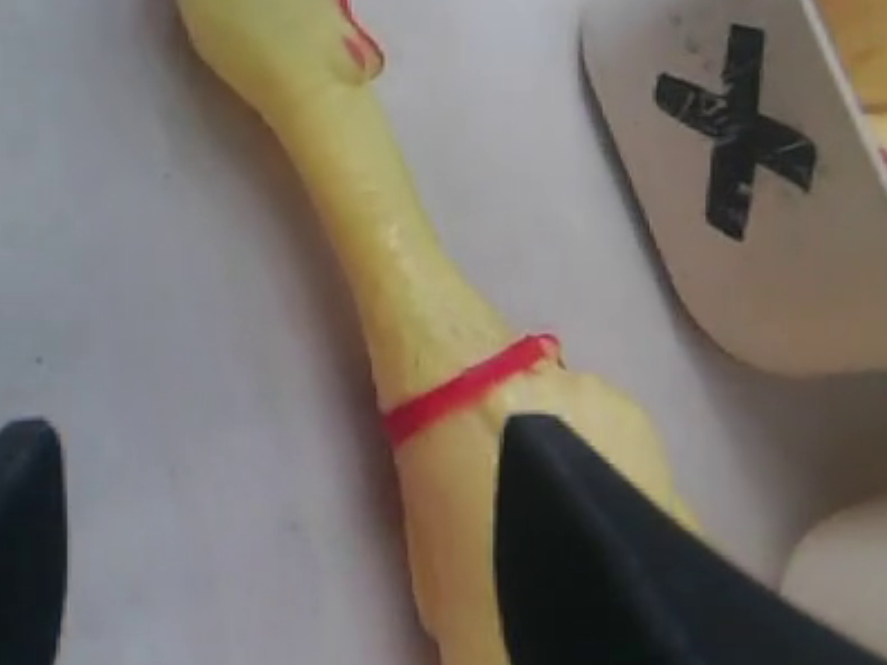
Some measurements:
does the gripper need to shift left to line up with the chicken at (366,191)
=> No.
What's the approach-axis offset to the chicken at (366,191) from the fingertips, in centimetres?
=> About 16.6 centimetres.
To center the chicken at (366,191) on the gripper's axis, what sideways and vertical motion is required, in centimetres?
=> Right by 2.4 centimetres and down by 2.6 centimetres.
